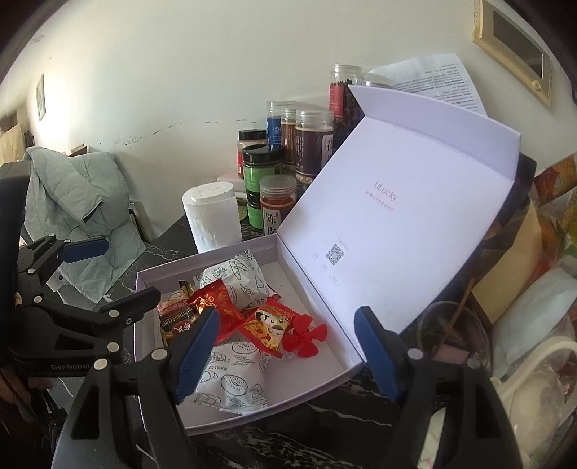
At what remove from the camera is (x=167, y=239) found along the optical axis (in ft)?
1.387

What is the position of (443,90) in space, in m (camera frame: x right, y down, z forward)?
(0.274, -0.278, 0.234)

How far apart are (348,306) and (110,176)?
35.25 inches

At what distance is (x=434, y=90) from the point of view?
244mm

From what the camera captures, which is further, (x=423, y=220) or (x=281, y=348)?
(x=281, y=348)

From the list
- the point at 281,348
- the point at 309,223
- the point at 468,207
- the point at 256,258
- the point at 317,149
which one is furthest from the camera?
the point at 256,258

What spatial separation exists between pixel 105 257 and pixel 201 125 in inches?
23.03

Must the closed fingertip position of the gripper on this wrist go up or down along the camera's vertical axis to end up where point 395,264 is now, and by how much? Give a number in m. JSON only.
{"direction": "up", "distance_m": 0.022}

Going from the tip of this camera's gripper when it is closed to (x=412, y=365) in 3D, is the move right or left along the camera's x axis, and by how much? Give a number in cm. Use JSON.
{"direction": "right", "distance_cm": 4.6}

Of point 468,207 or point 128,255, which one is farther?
point 128,255

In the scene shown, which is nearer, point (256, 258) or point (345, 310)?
point (345, 310)

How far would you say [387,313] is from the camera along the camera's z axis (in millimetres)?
184

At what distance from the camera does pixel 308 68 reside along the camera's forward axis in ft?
1.075

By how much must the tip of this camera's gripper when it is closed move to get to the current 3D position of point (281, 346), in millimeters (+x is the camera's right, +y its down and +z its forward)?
(-7, 77, 115)

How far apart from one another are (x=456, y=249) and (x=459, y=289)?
50mm

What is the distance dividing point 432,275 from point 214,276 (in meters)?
0.251

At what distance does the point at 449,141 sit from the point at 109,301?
544 millimetres

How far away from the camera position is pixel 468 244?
140 millimetres

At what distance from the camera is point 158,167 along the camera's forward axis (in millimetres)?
610

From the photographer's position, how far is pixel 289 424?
0.182 meters

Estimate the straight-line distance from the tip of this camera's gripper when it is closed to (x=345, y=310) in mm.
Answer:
114

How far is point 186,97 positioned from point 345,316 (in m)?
0.606

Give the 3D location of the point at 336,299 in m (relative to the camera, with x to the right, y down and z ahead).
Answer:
(0.054, 0.054, 0.233)

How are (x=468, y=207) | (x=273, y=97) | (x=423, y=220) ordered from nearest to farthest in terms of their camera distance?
1. (x=468, y=207)
2. (x=423, y=220)
3. (x=273, y=97)

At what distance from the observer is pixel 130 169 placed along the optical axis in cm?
65.7

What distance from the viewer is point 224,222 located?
0.954 feet

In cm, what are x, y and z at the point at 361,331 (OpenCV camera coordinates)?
(3.7, 4.1, 10.2)
